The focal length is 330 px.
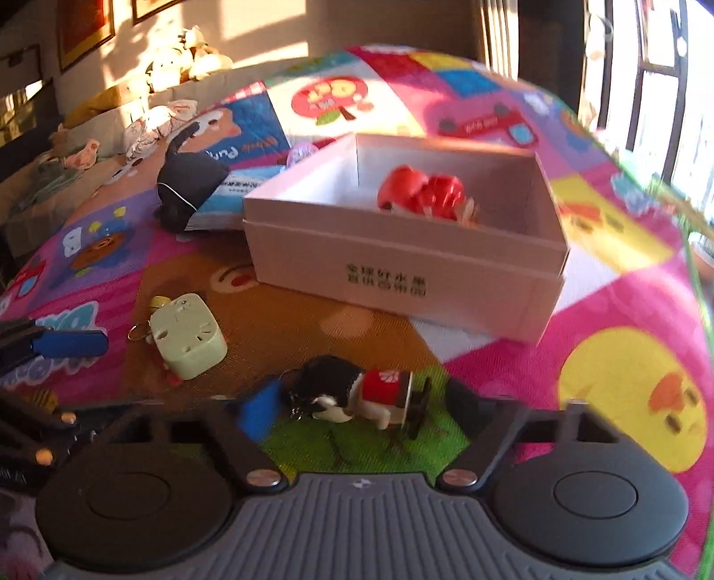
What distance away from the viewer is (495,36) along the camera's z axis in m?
0.71

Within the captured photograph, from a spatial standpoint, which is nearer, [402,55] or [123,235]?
[123,235]

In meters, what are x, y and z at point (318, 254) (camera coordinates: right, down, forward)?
(-0.027, -0.029, 0.205)

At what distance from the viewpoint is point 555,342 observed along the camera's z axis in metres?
0.19

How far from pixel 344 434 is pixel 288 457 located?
29 mm

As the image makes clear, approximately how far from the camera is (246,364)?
188 mm

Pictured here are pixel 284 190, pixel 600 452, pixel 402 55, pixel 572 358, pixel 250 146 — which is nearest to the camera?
pixel 600 452

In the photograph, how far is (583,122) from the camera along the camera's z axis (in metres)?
1.00

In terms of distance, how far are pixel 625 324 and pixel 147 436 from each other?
281mm

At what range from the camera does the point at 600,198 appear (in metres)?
0.38

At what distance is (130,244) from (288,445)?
32.3cm

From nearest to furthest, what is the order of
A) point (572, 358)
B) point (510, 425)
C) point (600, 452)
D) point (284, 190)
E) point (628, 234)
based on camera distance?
1. point (600, 452)
2. point (510, 425)
3. point (572, 358)
4. point (284, 190)
5. point (628, 234)

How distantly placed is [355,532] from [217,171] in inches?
13.96

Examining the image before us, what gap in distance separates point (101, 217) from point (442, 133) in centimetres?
52.9

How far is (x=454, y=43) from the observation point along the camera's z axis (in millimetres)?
1017

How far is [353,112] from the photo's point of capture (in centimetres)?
47.5

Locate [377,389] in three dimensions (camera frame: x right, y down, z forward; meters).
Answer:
(0.006, 0.033, 0.123)

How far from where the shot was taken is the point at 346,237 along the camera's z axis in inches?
7.48

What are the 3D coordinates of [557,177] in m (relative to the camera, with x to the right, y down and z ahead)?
(0.292, -0.183, 0.408)

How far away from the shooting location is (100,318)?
224 millimetres

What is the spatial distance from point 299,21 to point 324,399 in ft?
5.33

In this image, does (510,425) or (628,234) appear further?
(628,234)

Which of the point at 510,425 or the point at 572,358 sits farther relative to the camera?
the point at 572,358
